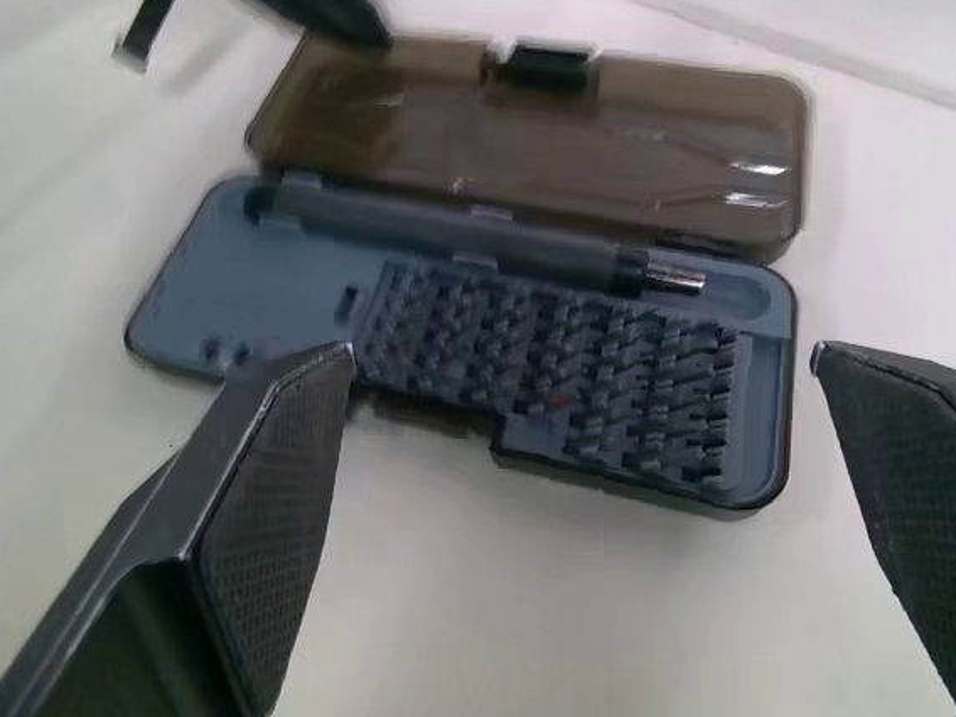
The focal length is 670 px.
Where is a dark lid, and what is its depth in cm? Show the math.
Position in the image: (648, 150)
Opposite edges: (276, 85), (803, 174)
Span in the image = √((803 - 276)² + (174 - 85)²) = 534 px
Real span ≈ 20.5 cm
Distance from the camera = focal length × real span / span in the image = 670 × 20.5 / 534 = 25.7 cm
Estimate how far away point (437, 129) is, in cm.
25.6
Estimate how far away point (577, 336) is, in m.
0.21
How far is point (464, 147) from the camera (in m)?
0.25
